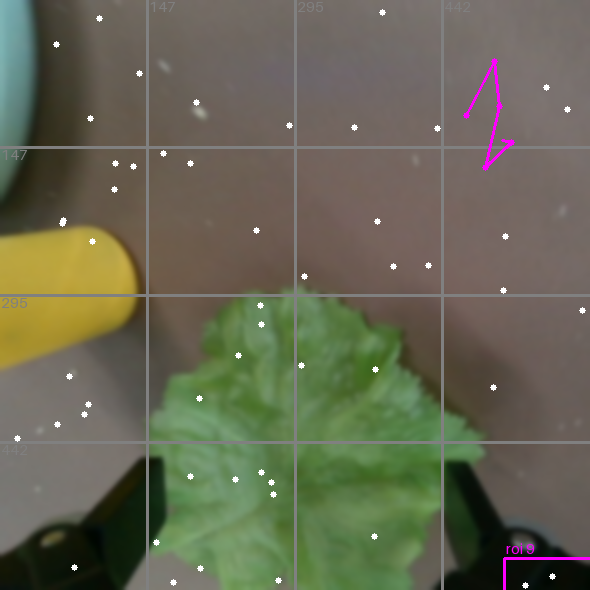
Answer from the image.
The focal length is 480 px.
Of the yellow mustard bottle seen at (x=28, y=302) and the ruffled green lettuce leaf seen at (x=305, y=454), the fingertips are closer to the ruffled green lettuce leaf.
